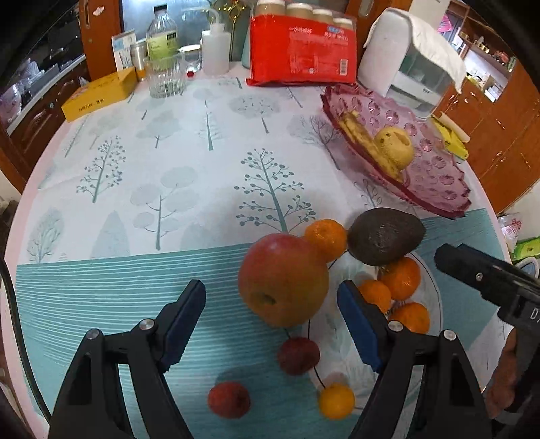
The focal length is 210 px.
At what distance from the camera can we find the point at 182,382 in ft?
0.424

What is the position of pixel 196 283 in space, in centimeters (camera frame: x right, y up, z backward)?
(-3.9, -2.9, -10.4)

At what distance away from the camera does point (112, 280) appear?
15.7 cm

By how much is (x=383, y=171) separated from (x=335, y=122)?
7.8 centimetres

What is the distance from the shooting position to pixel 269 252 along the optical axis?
0.133 meters

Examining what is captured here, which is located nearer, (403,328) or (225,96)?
(403,328)

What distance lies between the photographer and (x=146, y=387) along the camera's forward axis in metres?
0.041

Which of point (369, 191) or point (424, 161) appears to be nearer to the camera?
point (369, 191)

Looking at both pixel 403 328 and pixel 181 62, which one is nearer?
pixel 403 328

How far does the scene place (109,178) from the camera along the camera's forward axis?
0.206 metres

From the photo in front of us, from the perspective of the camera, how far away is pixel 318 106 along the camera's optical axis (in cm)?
33.9

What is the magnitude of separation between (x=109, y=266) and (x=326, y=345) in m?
0.223

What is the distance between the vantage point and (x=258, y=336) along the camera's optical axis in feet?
0.523

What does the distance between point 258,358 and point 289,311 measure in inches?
2.43

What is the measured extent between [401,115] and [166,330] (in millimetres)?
456

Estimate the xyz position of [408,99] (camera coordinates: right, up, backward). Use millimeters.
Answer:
(388, 358, -393)

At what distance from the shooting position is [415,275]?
0.162 m

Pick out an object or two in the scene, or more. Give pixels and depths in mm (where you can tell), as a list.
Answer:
- red pack (302, 51)
- round counter (101, 176): 206 mm
- big apple (282, 279): 126 mm
